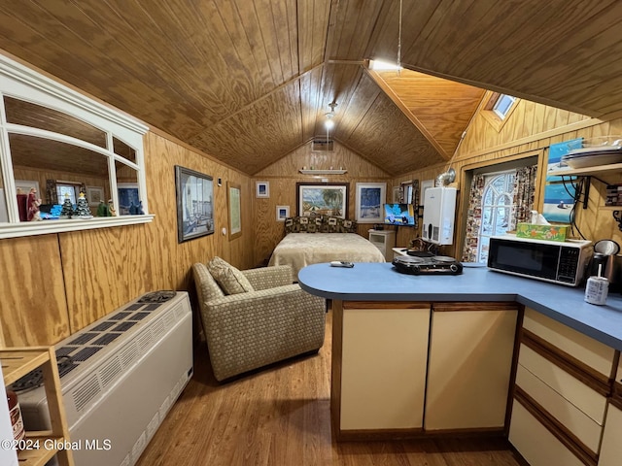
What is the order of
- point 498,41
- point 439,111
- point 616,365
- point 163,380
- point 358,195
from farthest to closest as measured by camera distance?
1. point 358,195
2. point 439,111
3. point 163,380
4. point 498,41
5. point 616,365

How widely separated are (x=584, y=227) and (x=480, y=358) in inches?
44.5

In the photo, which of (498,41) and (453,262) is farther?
(453,262)

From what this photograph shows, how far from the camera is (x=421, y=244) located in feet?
12.6

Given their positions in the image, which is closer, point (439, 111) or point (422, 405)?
point (422, 405)

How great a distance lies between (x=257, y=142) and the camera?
3633 mm

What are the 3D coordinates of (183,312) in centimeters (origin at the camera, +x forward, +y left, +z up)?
(190, 95, -59)

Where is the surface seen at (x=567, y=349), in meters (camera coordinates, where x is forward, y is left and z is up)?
(1.18, -1.18, -0.54)

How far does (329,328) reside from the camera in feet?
10.1

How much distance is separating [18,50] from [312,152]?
480 cm

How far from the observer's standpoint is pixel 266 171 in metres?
5.57

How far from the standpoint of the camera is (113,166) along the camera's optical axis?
155cm

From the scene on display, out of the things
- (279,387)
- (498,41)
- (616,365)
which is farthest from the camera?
(279,387)

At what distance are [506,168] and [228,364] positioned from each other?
10.1ft

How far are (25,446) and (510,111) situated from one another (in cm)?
355

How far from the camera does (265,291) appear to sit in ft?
7.07

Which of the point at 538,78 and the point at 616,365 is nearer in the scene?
the point at 616,365

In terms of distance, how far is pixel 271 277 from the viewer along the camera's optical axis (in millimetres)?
2824

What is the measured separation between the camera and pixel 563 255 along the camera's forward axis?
1.51m

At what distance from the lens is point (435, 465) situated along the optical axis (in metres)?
1.46

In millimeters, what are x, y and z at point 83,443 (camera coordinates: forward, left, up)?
(1006, 901, -832)

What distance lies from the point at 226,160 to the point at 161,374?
2.85m

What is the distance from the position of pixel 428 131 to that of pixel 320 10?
1974mm
